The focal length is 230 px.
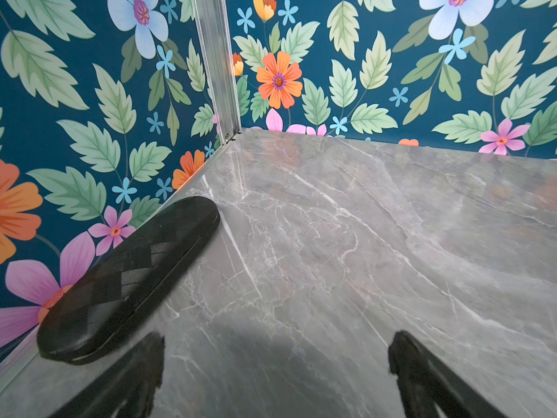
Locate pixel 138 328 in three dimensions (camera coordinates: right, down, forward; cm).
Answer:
(-11.1, 8.9, 18.7)

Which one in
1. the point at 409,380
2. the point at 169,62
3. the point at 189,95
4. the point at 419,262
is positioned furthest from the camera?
the point at 189,95

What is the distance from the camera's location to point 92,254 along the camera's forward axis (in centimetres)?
27.0

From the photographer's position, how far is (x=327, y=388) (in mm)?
154

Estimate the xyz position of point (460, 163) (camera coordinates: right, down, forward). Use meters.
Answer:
(0.274, -0.064, 0.347)

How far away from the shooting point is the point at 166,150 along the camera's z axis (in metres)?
0.354

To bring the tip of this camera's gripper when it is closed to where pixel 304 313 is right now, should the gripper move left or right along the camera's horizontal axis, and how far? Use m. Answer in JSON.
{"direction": "right", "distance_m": 0.020}

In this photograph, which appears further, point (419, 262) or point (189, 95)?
point (189, 95)

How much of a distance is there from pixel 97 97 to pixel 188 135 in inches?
5.59

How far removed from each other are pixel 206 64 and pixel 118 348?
15.78 inches

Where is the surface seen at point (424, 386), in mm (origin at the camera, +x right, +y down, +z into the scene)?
(48, 54, 75)

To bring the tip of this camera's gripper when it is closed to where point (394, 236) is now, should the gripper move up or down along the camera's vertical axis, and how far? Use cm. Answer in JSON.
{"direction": "up", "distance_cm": 2.3}

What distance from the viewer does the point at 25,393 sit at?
0.162 m

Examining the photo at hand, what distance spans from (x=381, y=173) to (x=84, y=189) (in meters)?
0.368

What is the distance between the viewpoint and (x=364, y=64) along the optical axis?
36.6 centimetres

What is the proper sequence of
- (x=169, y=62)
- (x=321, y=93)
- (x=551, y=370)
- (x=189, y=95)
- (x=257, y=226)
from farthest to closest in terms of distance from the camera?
1. (x=321, y=93)
2. (x=189, y=95)
3. (x=169, y=62)
4. (x=257, y=226)
5. (x=551, y=370)

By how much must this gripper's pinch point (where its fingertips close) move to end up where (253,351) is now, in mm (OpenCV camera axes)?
(-20, 48, 78)

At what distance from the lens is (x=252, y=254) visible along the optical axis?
0.777 feet

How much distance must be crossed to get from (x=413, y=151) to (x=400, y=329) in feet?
0.979

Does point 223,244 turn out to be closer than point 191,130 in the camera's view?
Yes

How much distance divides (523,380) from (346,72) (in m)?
0.392

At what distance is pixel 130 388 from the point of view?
7.2cm

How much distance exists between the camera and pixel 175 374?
16.5cm

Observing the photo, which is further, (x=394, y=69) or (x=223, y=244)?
(x=394, y=69)

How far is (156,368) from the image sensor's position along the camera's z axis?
0.289 ft

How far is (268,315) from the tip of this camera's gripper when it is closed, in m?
0.102

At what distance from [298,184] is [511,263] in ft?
0.769
